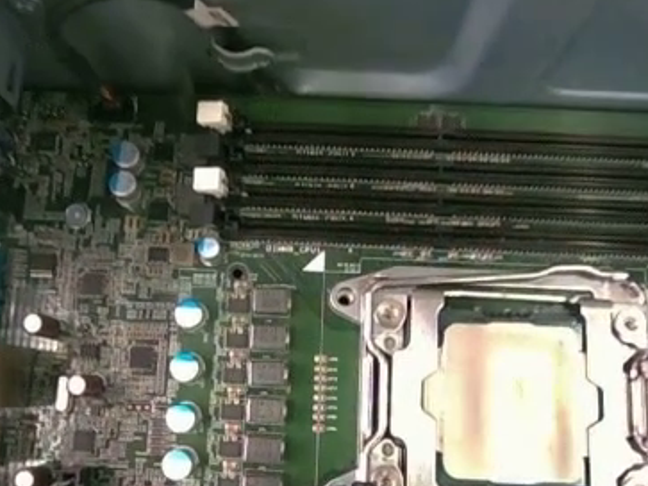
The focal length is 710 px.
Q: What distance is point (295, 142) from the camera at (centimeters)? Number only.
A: 21.7
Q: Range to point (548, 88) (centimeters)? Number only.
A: 21.6
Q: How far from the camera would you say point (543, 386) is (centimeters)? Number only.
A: 19.8
